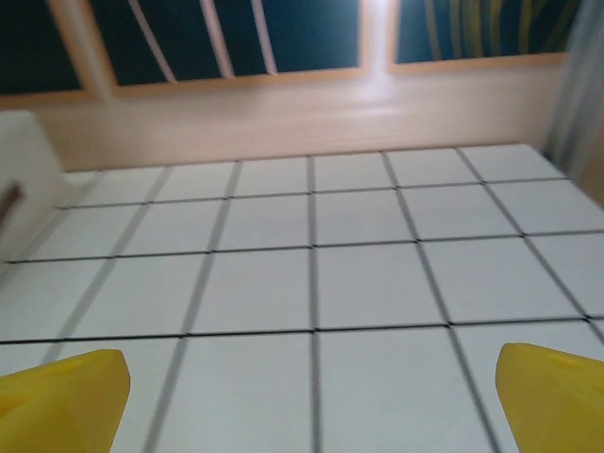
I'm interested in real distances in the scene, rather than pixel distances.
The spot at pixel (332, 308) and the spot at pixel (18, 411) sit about 24.7 centimeters from each other.
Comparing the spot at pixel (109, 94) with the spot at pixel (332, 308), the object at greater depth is the spot at pixel (109, 94).
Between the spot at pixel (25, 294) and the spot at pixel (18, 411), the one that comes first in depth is the spot at pixel (18, 411).
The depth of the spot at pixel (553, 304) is 28.4 centimeters.
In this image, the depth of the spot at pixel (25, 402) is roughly 6.7 centimeters.
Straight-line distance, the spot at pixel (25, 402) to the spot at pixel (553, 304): 32.8 centimeters.
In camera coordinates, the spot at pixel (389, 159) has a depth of 49.7 centimeters.
